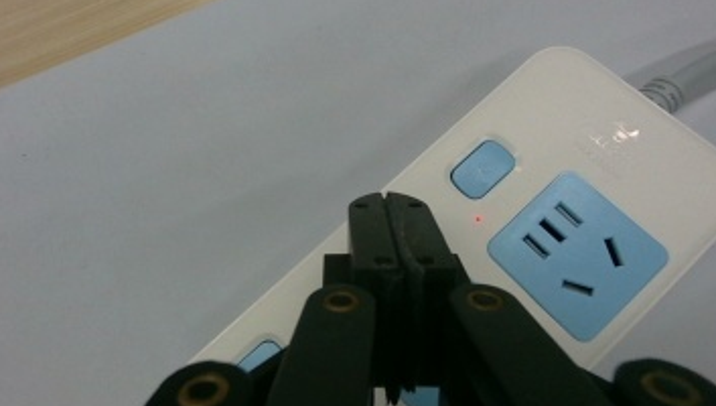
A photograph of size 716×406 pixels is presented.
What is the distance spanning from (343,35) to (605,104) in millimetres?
103

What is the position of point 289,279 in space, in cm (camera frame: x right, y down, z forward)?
(-1.9, 2.1, 12.3)

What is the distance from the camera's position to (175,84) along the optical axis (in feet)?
0.601

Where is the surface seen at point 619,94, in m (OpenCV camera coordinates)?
(0.076, -0.032, 0.129)

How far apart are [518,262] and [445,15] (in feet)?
0.367

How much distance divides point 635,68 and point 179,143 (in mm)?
177

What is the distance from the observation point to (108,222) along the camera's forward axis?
167 mm

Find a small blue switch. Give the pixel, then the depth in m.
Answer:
[481, 169], 0.127 m

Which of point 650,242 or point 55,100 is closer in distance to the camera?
point 650,242

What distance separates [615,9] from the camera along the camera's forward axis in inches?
6.78

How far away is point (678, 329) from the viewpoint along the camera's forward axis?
0.445ft

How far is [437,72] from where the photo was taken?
0.564 feet

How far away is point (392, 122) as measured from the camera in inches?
6.59

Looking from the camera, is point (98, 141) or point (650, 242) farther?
point (98, 141)

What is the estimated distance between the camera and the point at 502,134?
0.129 metres

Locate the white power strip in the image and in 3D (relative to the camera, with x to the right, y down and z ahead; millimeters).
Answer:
[589,116], at (67, -25, 128)

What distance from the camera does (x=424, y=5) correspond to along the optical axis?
182 mm

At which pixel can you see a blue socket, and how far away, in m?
[579, 252], 0.117 m

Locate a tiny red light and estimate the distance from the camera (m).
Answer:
(477, 220), 0.122 m

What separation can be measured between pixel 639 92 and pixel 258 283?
0.134 meters

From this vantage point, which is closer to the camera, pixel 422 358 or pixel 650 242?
pixel 422 358
